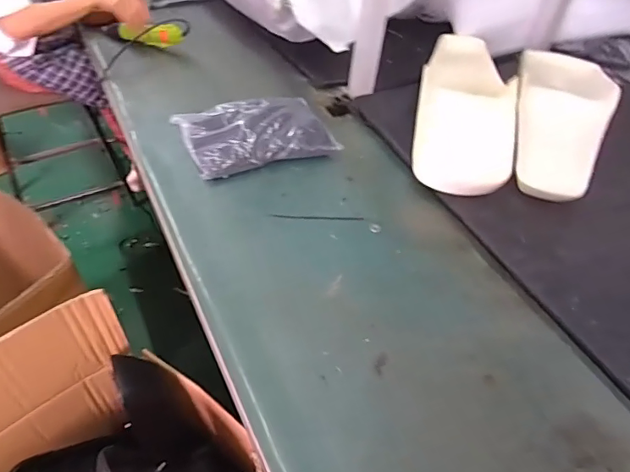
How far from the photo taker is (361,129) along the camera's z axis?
1.045 m

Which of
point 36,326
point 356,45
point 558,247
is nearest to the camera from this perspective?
point 36,326

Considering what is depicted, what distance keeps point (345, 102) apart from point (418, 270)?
502 millimetres

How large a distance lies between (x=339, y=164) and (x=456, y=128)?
0.232 metres

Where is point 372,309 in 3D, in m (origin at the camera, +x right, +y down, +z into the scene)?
(0.085, 0.109, 0.713)

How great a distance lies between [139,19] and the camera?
3.827 ft

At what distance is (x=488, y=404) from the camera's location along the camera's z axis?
621 millimetres

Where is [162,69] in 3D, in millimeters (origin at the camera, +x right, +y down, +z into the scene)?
(-421, -458, 1291)

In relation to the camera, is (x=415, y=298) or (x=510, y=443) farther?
(x=415, y=298)

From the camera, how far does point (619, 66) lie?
128.2cm

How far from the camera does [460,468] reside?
559mm

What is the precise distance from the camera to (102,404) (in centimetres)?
86.6

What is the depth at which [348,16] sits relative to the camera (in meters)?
1.087

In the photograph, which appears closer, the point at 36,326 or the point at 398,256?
the point at 36,326

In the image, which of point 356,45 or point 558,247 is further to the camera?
point 356,45

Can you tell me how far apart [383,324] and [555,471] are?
0.264 metres

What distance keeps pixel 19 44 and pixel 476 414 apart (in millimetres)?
1428

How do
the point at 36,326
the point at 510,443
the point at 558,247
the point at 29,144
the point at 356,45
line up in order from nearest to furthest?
the point at 510,443 → the point at 36,326 → the point at 558,247 → the point at 356,45 → the point at 29,144

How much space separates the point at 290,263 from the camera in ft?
2.574

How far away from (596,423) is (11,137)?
2.427m

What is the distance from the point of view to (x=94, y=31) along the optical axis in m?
1.276

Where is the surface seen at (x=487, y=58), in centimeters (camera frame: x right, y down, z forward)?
(37.5, -38.7, 105.6)

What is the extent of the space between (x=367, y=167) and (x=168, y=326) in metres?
0.918
